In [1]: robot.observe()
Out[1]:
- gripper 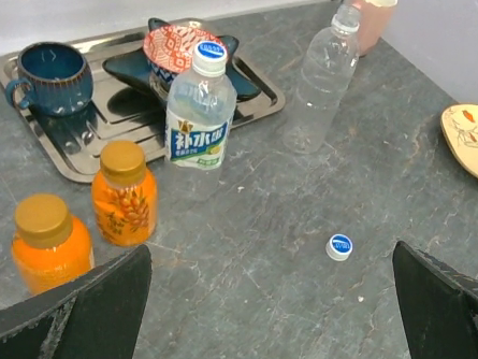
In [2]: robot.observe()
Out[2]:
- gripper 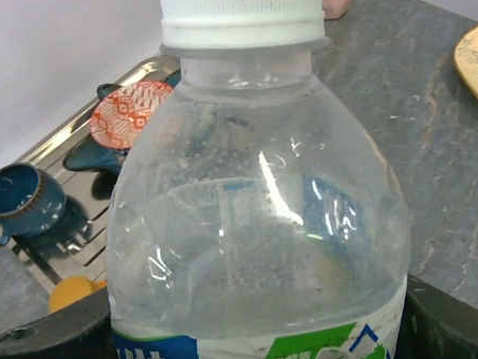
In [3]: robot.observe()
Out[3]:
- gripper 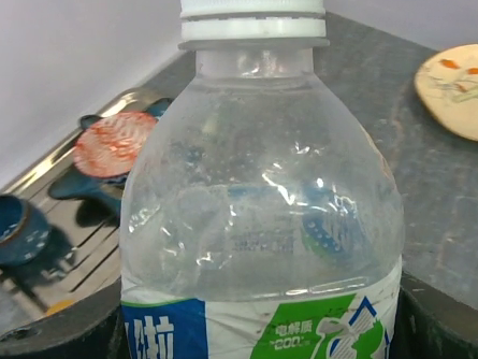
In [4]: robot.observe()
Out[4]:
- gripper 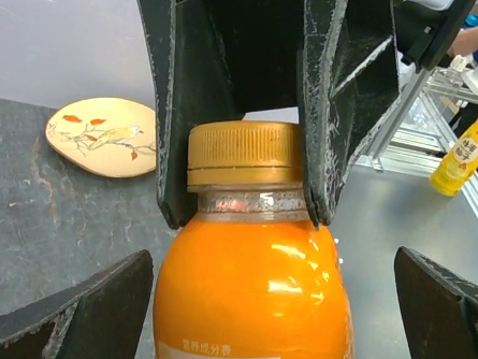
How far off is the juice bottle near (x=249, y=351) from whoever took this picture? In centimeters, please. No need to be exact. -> Around 10 cm
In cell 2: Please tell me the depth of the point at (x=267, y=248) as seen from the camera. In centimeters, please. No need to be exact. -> Around 7 cm
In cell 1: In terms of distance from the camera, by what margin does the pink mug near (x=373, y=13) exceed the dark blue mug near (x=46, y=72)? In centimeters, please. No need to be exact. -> Around 15 cm
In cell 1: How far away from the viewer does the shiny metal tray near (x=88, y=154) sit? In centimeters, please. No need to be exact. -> Around 54 cm
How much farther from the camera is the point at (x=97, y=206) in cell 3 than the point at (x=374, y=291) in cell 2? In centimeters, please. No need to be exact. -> 53 cm
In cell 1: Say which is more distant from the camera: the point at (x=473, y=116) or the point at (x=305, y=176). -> The point at (x=473, y=116)
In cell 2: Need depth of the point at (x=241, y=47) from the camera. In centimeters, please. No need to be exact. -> Around 7 cm
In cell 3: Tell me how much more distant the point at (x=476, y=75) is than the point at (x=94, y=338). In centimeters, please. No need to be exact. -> Around 53 cm
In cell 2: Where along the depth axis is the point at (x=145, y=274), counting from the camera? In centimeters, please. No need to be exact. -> Around 7 cm
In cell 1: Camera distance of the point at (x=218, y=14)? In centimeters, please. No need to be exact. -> Around 81 cm
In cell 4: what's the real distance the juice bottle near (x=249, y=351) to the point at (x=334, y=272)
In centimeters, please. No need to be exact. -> Around 3 cm
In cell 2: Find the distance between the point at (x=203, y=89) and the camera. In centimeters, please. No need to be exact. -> Around 8 cm
